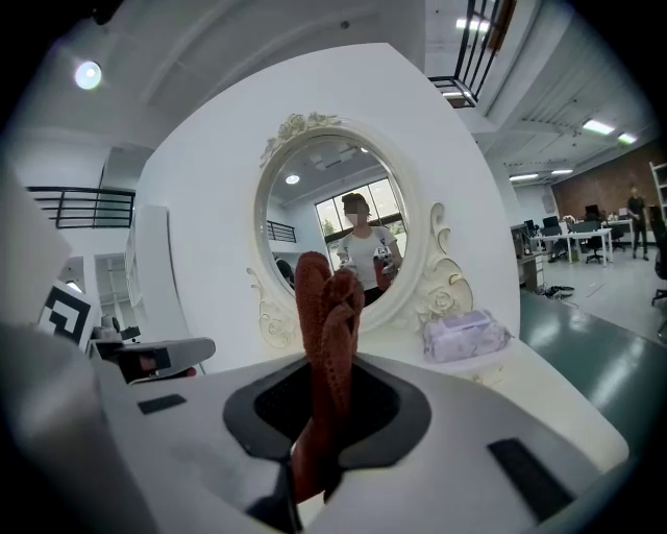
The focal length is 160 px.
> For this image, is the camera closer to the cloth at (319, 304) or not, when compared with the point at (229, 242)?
yes
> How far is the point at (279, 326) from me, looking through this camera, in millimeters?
It's about 484 mm away.
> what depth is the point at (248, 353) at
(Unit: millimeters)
I'd estimate 558 mm.
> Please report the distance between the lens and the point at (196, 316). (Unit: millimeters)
I'd say 718 mm.
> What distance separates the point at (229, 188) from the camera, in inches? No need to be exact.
Somewhere near 20 in.
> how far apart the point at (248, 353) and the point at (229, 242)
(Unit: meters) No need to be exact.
Estimated: 0.45 m.
